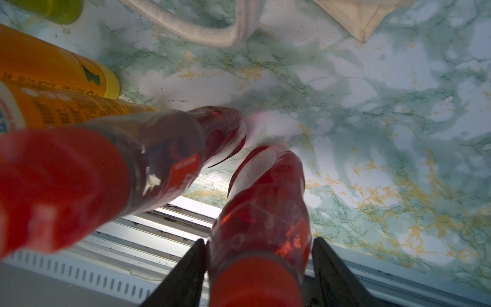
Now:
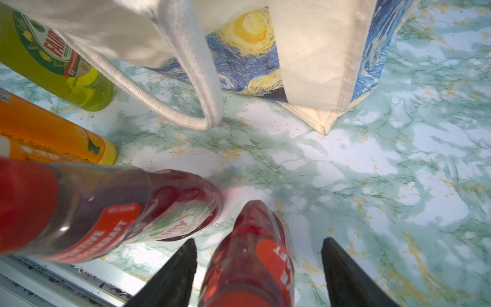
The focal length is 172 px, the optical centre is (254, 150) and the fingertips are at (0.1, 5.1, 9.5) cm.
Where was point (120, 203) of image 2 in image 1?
[182, 157]
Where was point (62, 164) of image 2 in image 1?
[103, 122]
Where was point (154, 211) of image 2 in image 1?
[209, 157]
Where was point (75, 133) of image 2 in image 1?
[65, 60]
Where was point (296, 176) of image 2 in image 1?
[324, 97]
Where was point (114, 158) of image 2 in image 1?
[118, 87]
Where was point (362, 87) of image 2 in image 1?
out of view
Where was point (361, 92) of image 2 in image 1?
out of view
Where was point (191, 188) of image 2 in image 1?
[232, 126]
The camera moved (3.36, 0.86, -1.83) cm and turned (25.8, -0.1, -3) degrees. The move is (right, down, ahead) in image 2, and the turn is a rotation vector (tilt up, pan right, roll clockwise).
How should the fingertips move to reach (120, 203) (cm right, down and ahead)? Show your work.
Match in image 1: (182, 157)
Lens distortion: small
With the camera's turn undone = (182, 157) rotated by (-25.8, 0.1, 3) degrees = (171, 237)
Parallax in x = 171 - 120 = 51 px
Pixels from centre = 171 - 254 = -83 px
Depth = (focal length * move right - pixels from centre * move ahead) / parallax = (172 * 3.36 - (-83) * (-1.83)) / 51 = (577.92 - 151.89) / 51 = 426.03 / 51 = 8.4 cm
Right of the camera ≈ -6.6 cm
Down from the camera ≈ 2.4 cm
Offset = (right, down, depth) - fingertips = (-6.6, 2.4, 8.4) - (0.1, 5.1, 9.5) = (-6.7, -2.7, -1.1) cm
Between the fingers? no
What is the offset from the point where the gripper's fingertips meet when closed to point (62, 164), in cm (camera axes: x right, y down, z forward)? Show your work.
Match in image 1: (103, 122)
Lens distortion: small
With the camera's turn undone = (103, 122) rotated by (-25.8, 0.1, 3) degrees = (100, 193)
Parallax in x = 100 - 62 = 38 px
Pixels from centre = 100 - 254 = -154 px
Depth = (focal length * move right - pixels from centre * move ahead) / parallax = (172 * 3.36 - (-154) * (-1.83)) / 38 = (577.92 - 281.82) / 38 = 296.1 / 38 = 7.8 cm
Right of the camera = (x - centre x) * depth / focal length = (62 - 254) * 7.8 / 172 = -8.7 cm
Down from the camera = (y - centre y) * depth / focal length = (164 - 150) * 7.8 / 172 = 0.6 cm
Offset = (right, down, depth) - fingertips = (-8.7, 0.6, 7.8) - (0.1, 5.1, 9.5) = (-8.8, -4.5, -1.7) cm
Between the fingers? no
